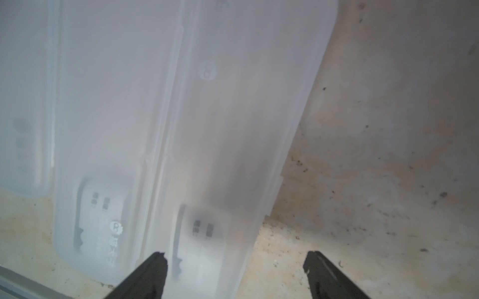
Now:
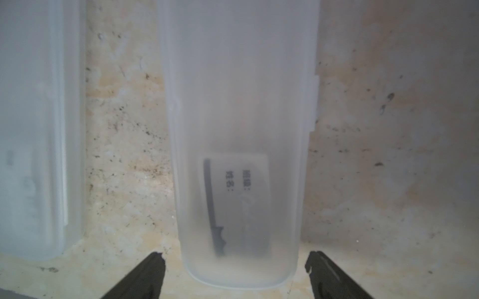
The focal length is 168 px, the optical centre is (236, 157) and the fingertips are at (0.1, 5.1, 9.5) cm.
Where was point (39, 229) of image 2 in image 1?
[117, 260]
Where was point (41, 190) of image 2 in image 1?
[125, 231]
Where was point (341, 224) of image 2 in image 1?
[381, 295]
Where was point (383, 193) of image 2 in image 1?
[425, 275]
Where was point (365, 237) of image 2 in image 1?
out of view
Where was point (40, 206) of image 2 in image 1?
[122, 243]
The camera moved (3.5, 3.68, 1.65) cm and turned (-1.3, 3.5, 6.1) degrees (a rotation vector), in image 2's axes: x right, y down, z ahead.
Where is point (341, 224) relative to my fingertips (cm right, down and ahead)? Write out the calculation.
Match in image 1: (381, 295)
Lens distortion: small, but non-square pixels can throw off triangulation
Estimated depth: about 11.1 cm
Right of the camera: about 7.0 cm
Down from the camera: about 4.1 cm
Offset = (right, down, depth) - fingertips = (7.0, 4.1, 11.1) - (0.1, 5.1, 9.5) = (6.9, -1.0, 1.6) cm
Would the fingertips close on that exact spot? no
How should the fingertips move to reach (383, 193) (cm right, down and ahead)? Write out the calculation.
Match in image 1: (425, 275)
Lens distortion: small, but non-square pixels can throw off triangulation
Estimated depth: about 10.4 cm
Right of the camera: about 9.1 cm
Down from the camera: about 2.0 cm
Offset = (right, down, depth) - fingertips = (9.1, 2.0, 10.4) - (0.1, 5.1, 9.5) = (9.0, -3.1, 0.9) cm
Would the fingertips close on that exact spot? no
